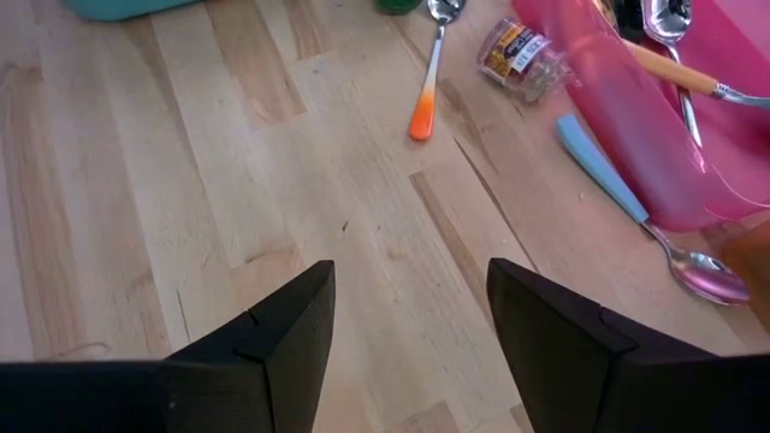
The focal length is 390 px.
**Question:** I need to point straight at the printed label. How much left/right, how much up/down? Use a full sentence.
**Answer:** In the plane normal to the approach direction, the tool must move to align with the printed label by 8.3 cm to the right and 6.4 cm up.

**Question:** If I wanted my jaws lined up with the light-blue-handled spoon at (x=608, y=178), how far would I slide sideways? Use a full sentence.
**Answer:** The left/right gap between the gripper fingers and the light-blue-handled spoon at (x=608, y=178) measures 14.1 cm to the right.

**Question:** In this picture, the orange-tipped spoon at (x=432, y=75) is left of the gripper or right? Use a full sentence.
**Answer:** To bring the tool in line with the orange-tipped spoon at (x=432, y=75), nudge it right.

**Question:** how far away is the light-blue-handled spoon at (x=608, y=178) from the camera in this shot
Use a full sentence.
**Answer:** Measured from the camera, the light-blue-handled spoon at (x=608, y=178) is 26.2 cm away.

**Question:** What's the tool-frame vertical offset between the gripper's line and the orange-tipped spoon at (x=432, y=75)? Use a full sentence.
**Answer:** In the gripper's frame, the orange-tipped spoon at (x=432, y=75) sits relative to its pointing line, up or down, at 5.0 cm up.

